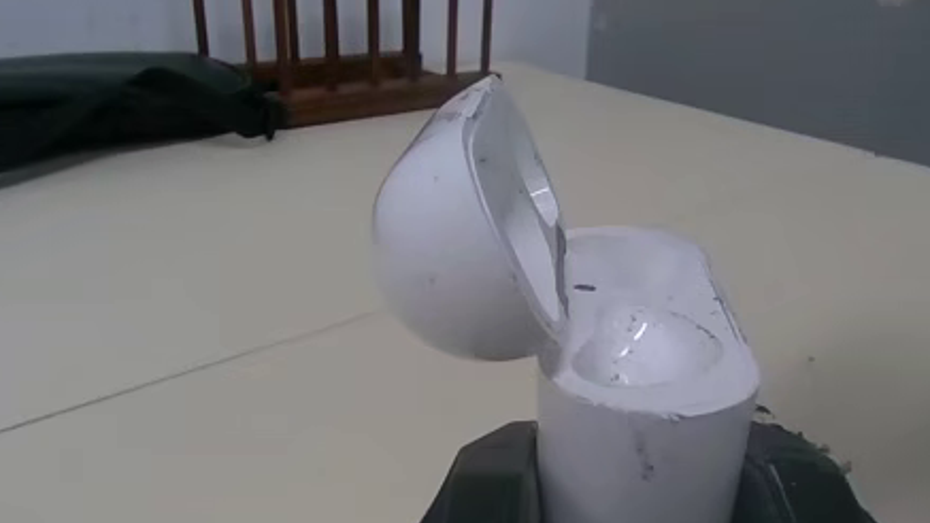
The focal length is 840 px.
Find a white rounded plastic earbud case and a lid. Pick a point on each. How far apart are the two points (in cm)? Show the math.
White rounded plastic earbud case: at (628, 326), depth ≈ 7.9 cm
Lid: at (467, 230), depth ≈ 6.9 cm
Offset across the image ≈ 1.6 cm
Depth offset = 7.9 - 6.9 = 1.0 cm
Straight-line distance = sqrt(offset across the image^2 + depth offset^2) = sqrt(1.6^2 + 1.0^2) = 1.9 cm
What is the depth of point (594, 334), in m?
0.078
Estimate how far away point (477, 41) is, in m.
0.828
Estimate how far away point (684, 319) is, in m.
0.081
